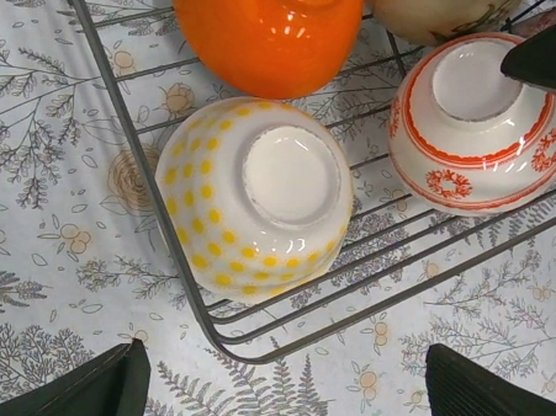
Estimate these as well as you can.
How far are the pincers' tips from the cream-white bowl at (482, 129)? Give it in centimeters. 19.4
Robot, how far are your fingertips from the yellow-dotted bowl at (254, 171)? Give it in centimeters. 13.3
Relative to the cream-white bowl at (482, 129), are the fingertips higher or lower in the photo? lower
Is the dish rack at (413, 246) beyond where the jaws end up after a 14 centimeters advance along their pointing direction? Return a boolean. true
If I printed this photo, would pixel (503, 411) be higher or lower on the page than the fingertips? lower
